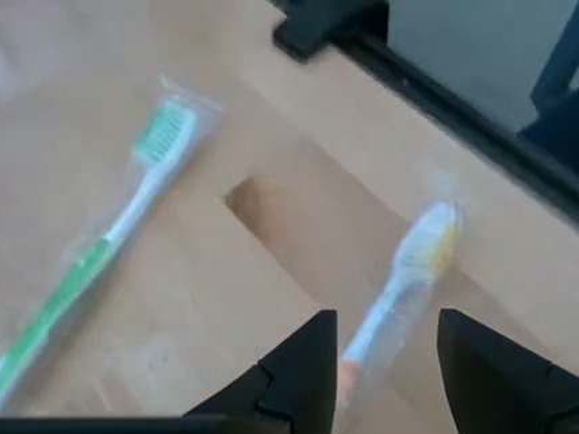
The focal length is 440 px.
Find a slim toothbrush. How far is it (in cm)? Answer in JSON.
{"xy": [426, 248], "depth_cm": 15.7}
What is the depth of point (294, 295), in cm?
15.3
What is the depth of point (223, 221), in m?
0.169
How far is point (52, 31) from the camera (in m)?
0.224
